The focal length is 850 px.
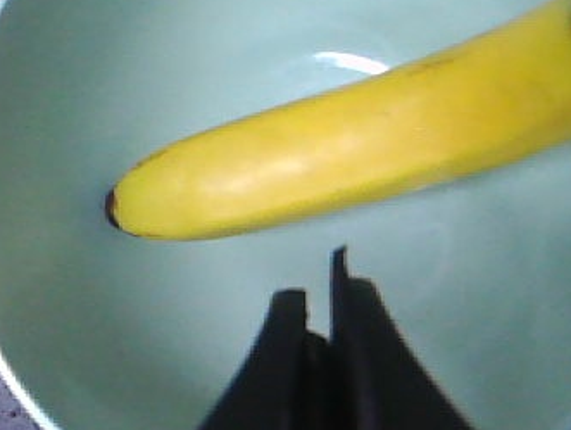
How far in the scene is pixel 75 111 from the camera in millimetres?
281

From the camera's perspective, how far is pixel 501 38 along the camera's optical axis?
23.2cm

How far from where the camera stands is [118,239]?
0.29 meters

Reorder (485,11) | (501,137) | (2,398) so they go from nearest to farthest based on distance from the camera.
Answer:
(501,137), (485,11), (2,398)

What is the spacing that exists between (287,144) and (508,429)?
0.340ft

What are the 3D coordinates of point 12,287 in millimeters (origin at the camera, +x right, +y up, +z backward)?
(-76, -20, -245)

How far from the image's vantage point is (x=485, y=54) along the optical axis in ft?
0.77

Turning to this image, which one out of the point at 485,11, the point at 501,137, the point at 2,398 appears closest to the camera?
the point at 501,137

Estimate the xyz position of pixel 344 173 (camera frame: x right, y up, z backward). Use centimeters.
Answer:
(1.8, 1.3, -26.1)

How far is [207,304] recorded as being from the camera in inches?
11.84

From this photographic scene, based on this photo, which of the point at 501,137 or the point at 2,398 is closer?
the point at 501,137

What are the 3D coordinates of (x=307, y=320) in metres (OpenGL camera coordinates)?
(0.003, -0.012, -0.103)

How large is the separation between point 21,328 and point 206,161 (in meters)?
0.08

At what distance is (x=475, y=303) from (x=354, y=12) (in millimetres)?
111

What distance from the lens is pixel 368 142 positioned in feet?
0.84

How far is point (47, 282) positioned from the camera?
259 millimetres

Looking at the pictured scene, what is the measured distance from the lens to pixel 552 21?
0.22 metres

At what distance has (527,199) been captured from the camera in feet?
0.93

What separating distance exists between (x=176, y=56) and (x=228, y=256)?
0.245ft

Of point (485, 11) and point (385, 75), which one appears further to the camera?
point (485, 11)

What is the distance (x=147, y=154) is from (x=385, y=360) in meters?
0.23

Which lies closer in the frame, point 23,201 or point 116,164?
point 23,201

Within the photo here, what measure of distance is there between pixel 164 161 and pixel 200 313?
5.5cm
